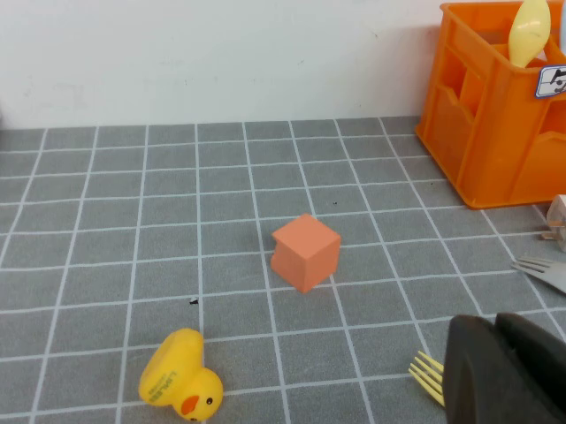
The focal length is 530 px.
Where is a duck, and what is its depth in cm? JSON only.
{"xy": [179, 388], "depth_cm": 30.6}
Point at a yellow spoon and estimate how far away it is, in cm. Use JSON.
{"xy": [530, 32], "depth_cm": 44.4}
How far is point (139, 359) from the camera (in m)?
0.356
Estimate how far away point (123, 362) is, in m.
0.354
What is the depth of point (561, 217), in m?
0.452
